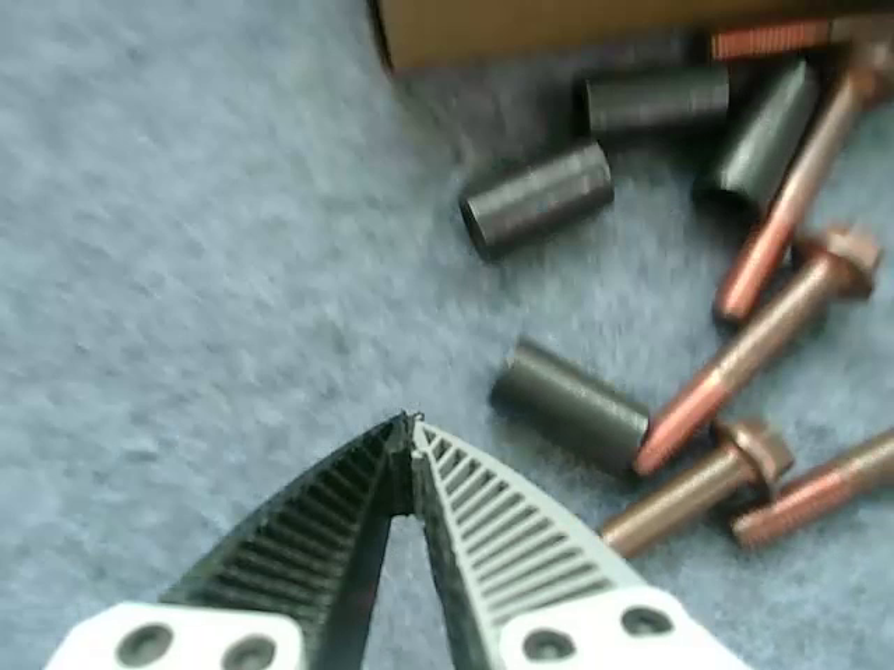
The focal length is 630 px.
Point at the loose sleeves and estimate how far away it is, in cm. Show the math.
Pixel: (572, 408)
Opposite edges: (501, 367), (639, 447)
Apparent size = √((639 − 501)² + (447 − 367)²) = 160 px
Actual size ≈ 3.4 cm
Distance = focal length × actual size / apparent size = 630 × 3.4 / 160 = 13.4 cm
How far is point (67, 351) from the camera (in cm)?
16.1
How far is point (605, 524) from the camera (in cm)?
14.5
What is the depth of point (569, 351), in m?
0.16
